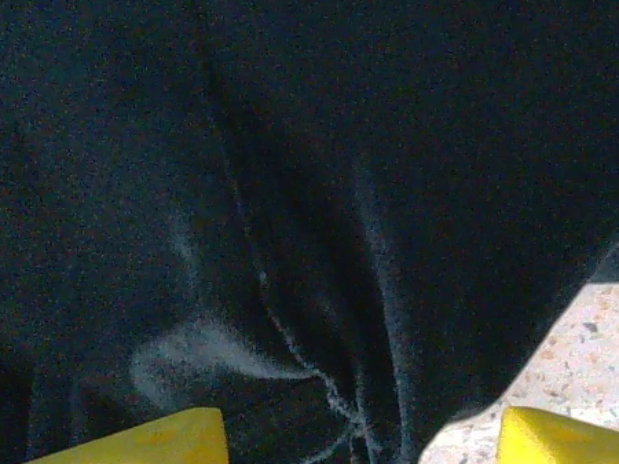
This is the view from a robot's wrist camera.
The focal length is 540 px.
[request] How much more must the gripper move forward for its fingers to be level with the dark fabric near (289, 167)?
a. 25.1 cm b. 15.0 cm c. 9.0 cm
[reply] c.
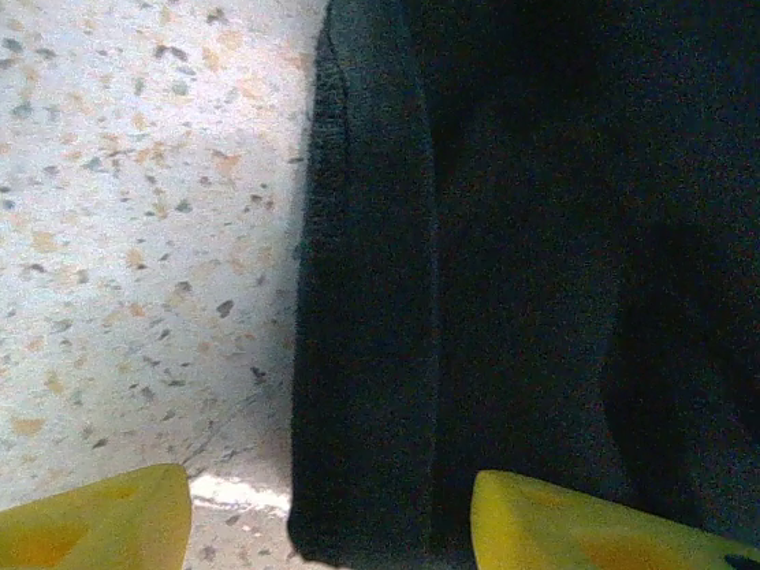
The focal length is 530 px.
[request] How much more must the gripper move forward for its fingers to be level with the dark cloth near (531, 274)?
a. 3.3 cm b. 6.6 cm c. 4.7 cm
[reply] a.
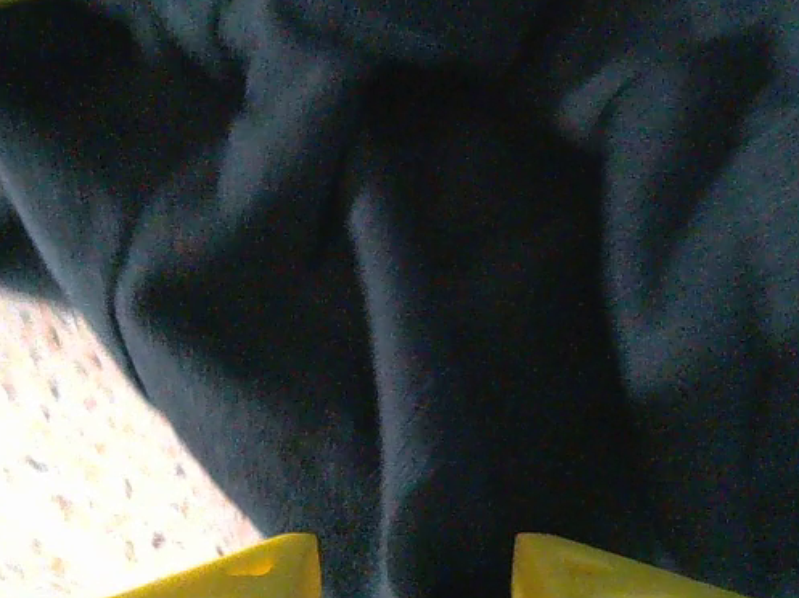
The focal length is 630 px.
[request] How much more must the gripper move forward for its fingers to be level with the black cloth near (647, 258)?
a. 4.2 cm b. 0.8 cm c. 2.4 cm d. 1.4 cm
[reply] c.
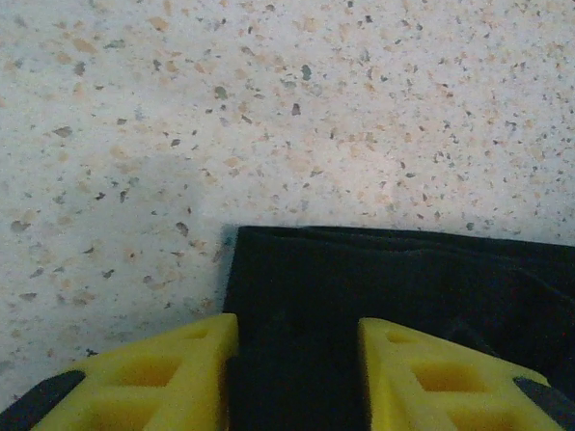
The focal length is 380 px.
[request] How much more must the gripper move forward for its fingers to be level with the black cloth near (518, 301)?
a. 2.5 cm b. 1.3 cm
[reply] a.
